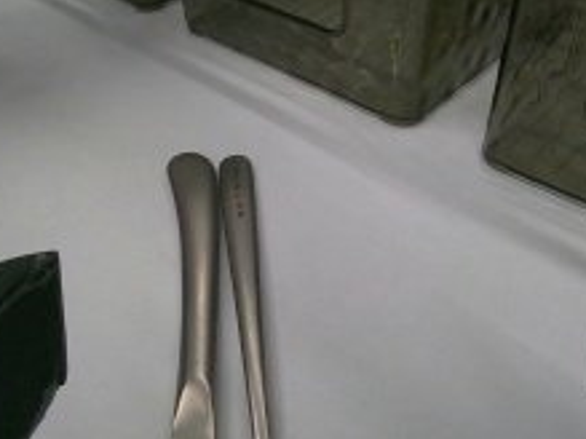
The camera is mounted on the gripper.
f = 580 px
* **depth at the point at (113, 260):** 20 centimetres
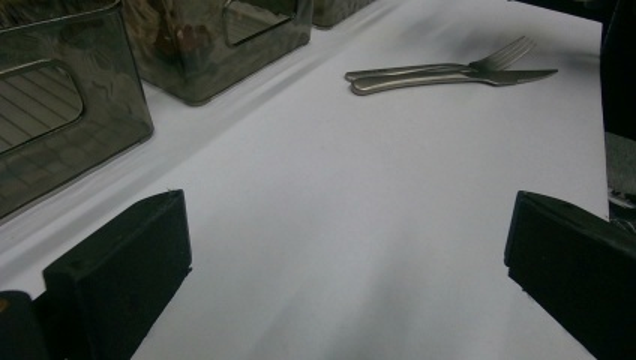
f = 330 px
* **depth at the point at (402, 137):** 23 centimetres
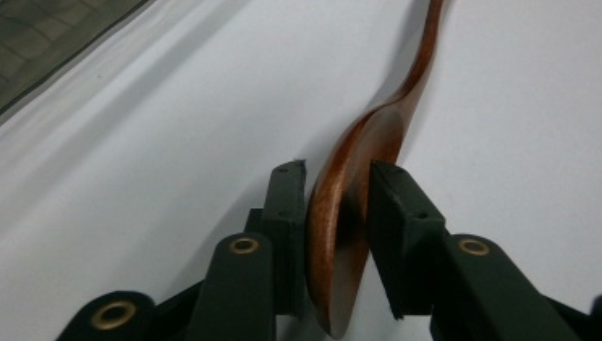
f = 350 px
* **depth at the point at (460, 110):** 14 centimetres
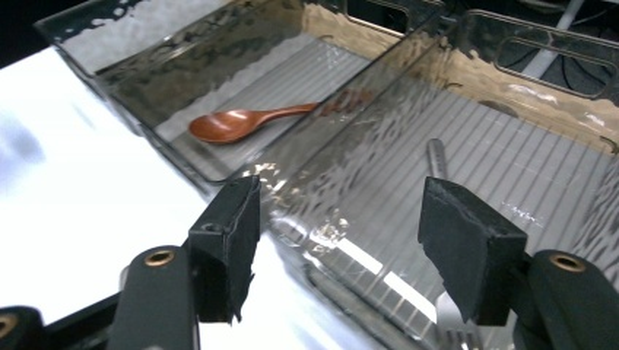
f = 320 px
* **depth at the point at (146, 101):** 31 centimetres
